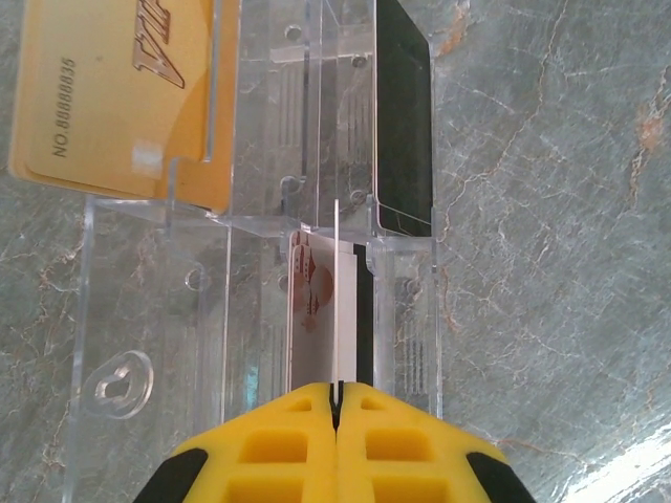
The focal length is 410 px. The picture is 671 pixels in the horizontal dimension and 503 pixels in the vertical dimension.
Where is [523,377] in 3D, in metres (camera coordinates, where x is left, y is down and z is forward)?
(-0.084, 0.055, 0.179)

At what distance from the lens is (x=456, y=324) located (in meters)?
0.185

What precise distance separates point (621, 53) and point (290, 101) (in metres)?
0.157

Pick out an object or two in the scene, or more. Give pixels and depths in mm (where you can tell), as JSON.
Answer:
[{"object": "white credit card", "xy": [315, 304], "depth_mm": 129}, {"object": "black card", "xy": [404, 115], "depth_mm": 163}, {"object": "gold card", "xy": [115, 94], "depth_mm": 107}, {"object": "clear tray", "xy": [157, 272]}]

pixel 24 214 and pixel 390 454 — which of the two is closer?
pixel 390 454

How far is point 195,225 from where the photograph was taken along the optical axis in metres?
0.205

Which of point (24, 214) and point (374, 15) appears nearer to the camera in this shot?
point (374, 15)

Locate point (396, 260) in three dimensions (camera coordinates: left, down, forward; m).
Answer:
(-0.030, 0.004, 0.189)

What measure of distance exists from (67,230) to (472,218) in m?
0.205

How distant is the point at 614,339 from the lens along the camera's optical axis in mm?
176

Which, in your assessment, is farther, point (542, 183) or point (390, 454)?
point (542, 183)

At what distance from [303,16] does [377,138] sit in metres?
0.113

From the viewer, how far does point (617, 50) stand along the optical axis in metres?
0.190

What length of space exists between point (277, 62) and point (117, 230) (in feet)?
0.390

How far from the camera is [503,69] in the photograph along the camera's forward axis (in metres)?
0.196

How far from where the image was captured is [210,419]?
194 mm

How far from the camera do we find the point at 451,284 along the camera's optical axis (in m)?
0.187

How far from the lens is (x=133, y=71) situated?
0.111 meters
